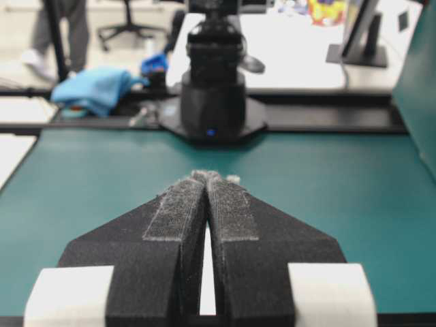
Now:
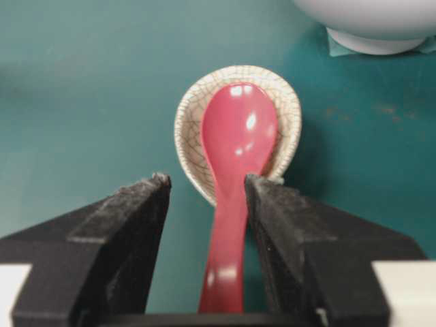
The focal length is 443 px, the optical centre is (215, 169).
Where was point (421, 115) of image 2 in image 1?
out of view
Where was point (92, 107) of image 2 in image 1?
out of view
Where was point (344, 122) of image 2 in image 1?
out of view
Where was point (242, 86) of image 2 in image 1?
out of view
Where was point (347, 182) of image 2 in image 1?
out of view
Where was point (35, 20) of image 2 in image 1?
[0, 290]
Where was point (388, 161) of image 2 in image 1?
out of view
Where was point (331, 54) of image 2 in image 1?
out of view
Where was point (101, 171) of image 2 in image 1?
out of view
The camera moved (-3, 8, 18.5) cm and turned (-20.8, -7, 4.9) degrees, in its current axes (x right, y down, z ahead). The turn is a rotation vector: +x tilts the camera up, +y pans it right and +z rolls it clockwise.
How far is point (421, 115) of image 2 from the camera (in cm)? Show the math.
In image 1: out of view, so can't triangulate
Estimated depth ≈ 24.1 cm
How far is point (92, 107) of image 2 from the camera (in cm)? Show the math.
In image 1: out of view, so can't triangulate
Estimated depth ≈ 27.7 cm
